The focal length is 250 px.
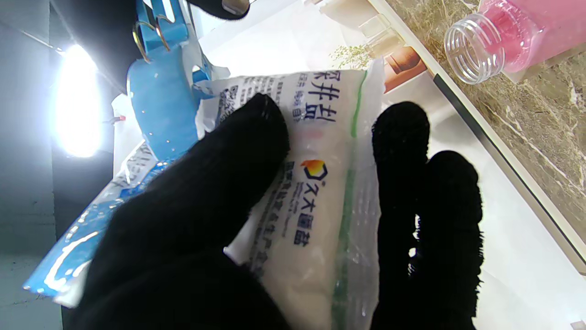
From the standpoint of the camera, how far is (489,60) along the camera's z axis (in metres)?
0.166

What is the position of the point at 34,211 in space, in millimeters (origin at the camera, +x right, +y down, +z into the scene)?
(-1830, 300, 1717)

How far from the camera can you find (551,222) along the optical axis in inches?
17.73

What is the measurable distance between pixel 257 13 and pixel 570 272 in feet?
3.918

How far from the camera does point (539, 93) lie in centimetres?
31.8

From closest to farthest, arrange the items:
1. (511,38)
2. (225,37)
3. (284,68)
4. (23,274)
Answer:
(511,38) → (284,68) → (225,37) → (23,274)

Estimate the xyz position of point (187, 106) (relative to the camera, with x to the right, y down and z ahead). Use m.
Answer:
(-0.056, -0.032, 0.129)

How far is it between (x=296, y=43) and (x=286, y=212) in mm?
909

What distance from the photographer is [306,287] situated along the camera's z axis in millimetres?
72

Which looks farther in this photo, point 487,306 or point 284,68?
point 284,68

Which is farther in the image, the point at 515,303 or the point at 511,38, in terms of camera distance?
the point at 515,303

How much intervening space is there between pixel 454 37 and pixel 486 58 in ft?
0.104

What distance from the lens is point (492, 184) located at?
0.521 m

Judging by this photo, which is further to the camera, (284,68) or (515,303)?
(284,68)

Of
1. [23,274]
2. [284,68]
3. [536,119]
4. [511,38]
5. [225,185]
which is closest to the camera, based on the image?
[225,185]

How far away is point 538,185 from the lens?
0.435 metres

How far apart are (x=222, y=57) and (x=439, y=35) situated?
79.8 cm

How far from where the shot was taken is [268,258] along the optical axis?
7.7 cm

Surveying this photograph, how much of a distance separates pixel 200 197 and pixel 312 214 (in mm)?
34

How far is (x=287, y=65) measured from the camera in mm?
852

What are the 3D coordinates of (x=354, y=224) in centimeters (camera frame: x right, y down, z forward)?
(1.9, 1.8, 8.3)

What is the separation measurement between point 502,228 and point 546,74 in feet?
1.069

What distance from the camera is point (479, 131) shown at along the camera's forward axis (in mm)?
534
